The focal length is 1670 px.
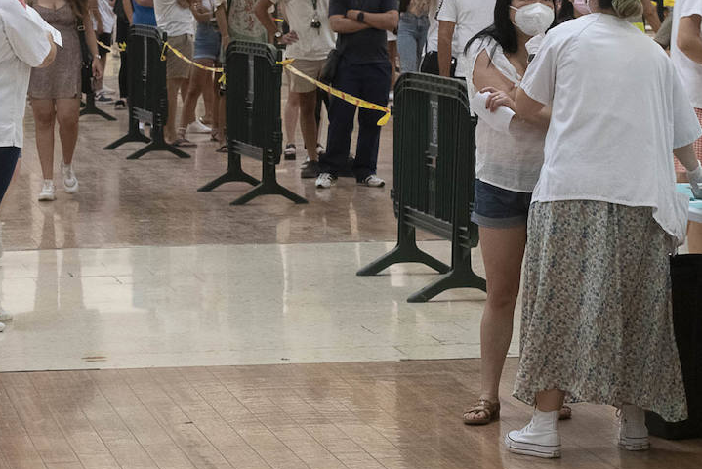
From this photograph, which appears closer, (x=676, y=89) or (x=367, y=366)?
(x=676, y=89)

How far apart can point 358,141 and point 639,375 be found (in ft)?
23.8

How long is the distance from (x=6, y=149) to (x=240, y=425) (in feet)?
6.79

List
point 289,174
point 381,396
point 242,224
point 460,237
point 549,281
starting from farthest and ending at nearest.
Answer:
point 289,174
point 242,224
point 460,237
point 381,396
point 549,281

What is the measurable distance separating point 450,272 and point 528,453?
3039 millimetres

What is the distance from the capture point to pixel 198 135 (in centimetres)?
1602

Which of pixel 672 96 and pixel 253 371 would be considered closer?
pixel 672 96

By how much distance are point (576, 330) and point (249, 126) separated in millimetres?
6805

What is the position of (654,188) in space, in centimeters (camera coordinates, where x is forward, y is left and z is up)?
(540, -97, 15)

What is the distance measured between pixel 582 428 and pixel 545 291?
0.82 metres

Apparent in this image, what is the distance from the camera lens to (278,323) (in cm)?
782

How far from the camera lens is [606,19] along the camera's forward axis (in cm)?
546

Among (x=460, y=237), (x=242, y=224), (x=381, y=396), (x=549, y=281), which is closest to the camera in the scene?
(x=549, y=281)

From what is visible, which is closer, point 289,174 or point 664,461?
point 664,461

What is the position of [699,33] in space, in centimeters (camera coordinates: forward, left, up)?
(771, -158, 91)

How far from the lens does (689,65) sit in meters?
7.77

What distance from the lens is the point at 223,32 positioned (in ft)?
43.7

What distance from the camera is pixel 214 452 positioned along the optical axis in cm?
568

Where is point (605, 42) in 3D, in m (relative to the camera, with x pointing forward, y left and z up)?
(5.40, -0.81, 0.61)

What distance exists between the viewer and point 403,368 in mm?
6954

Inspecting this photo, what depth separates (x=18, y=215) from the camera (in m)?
11.1

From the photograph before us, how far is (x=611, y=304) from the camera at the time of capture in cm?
545

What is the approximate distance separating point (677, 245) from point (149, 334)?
2.81 m
